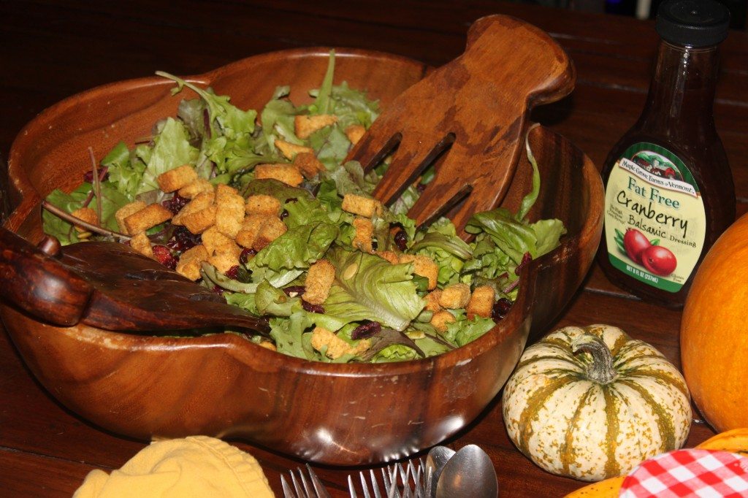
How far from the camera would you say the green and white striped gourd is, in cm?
The green and white striped gourd is at a depth of 71 cm.
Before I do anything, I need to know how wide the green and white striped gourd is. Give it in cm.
The green and white striped gourd measures 10 cm across.
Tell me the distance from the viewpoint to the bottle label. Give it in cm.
The bottle label appears at a camera distance of 79 cm.
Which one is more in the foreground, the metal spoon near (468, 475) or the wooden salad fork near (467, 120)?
Depth-wise, of the metal spoon near (468, 475) and the wooden salad fork near (467, 120), the nearer is the metal spoon.
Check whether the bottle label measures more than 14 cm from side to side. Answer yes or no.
no
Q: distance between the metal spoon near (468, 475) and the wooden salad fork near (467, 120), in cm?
The distance of the metal spoon near (468, 475) from the wooden salad fork near (467, 120) is about 26 cm.
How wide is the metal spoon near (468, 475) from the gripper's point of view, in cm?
Edge to edge, the metal spoon near (468, 475) spans 3 cm.
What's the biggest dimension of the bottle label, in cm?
Lengthwise, the bottle label comes in at around 9 cm.
